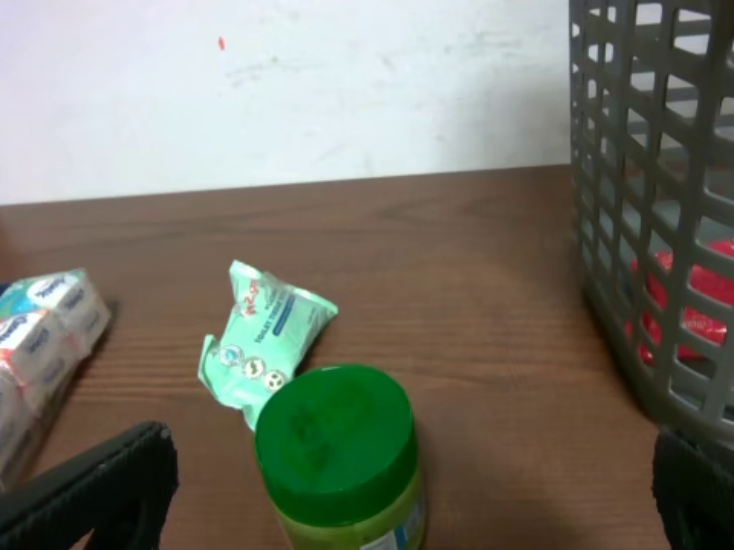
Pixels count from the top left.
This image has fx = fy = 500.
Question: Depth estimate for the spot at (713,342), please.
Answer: It's roughly 0.202 m from the lens.

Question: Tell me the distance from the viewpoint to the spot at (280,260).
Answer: It's about 0.483 m away.

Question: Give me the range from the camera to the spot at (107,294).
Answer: 0.471 m, roughly.

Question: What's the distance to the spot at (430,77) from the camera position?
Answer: Estimated at 0.549 m.

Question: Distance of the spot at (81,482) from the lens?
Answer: Around 0.076 m.

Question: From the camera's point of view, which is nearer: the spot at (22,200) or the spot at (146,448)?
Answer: The spot at (146,448) is in front.

